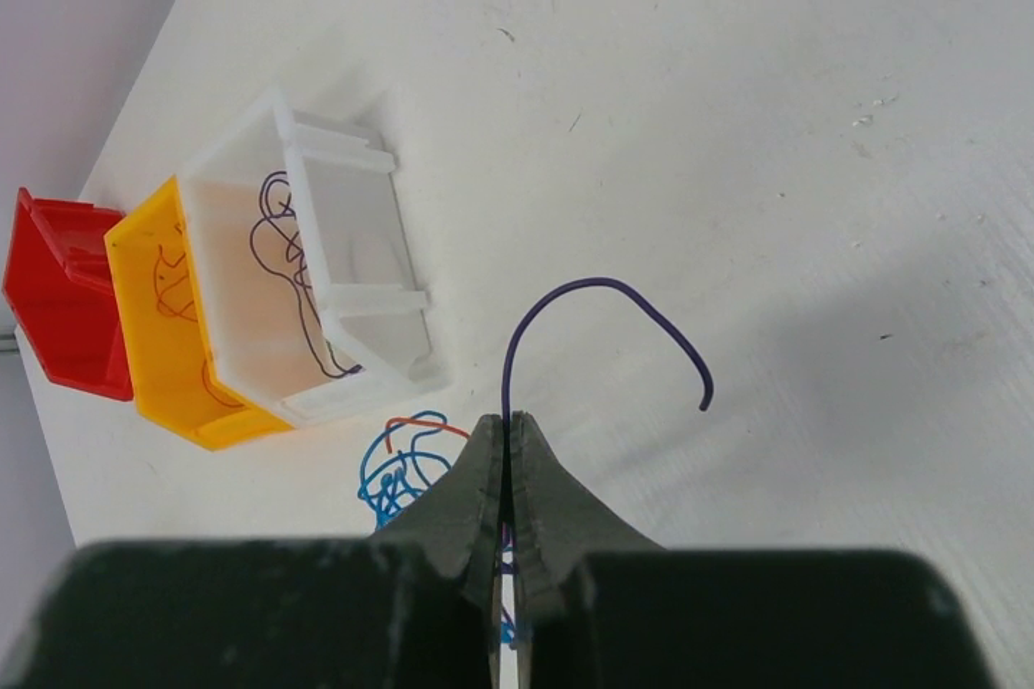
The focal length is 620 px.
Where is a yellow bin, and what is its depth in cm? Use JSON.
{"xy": [170, 389], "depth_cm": 47.2}
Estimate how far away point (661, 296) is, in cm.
29.8
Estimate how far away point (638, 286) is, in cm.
30.5
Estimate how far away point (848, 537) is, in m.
0.257
